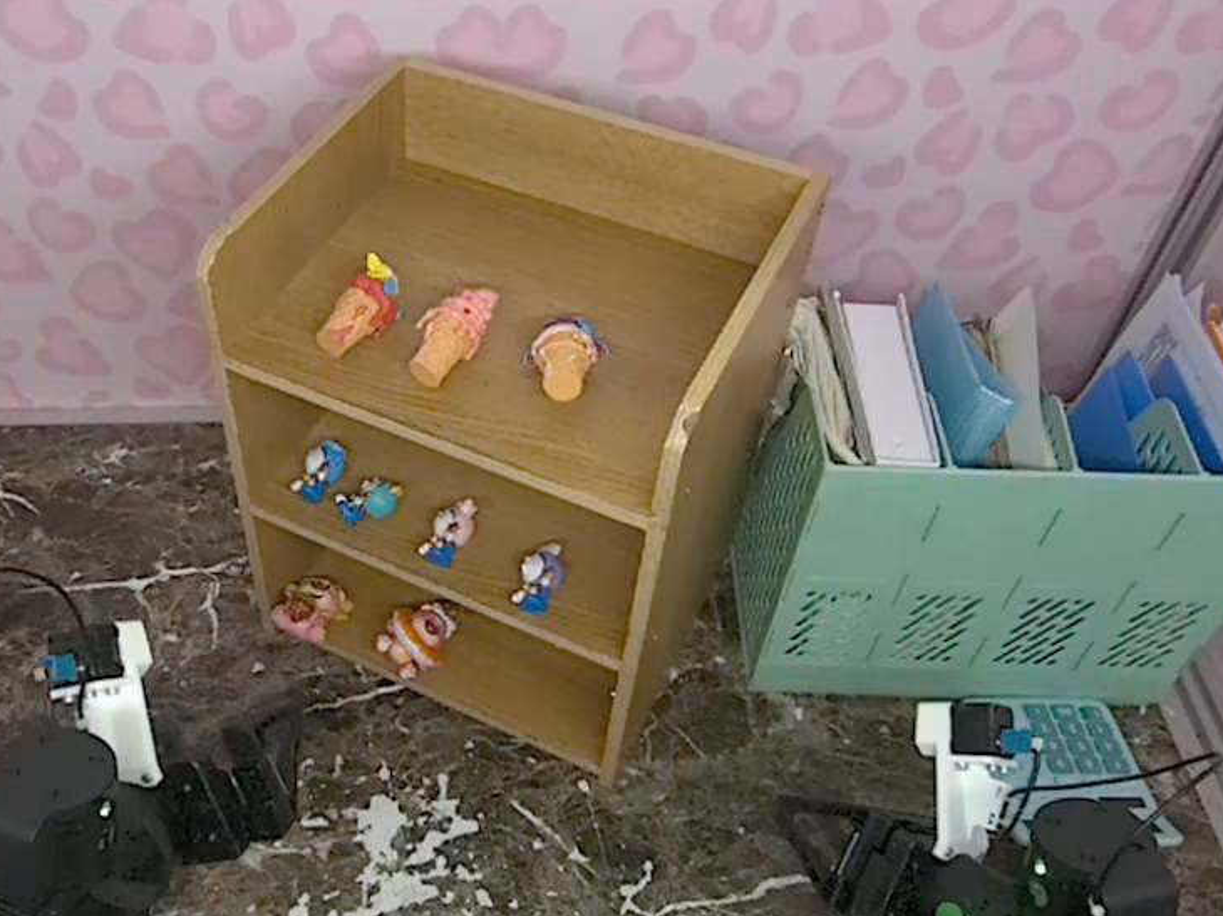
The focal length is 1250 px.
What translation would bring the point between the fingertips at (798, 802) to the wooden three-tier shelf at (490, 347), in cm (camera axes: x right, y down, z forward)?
-19.9, -29.4, -0.1
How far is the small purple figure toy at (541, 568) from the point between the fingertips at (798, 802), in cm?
22.6
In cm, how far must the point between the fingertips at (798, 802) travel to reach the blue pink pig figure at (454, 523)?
29.6
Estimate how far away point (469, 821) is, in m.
0.959
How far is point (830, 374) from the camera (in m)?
0.893
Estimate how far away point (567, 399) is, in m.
0.779
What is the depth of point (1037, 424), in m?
0.877
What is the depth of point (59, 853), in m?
0.567
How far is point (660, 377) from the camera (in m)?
0.809
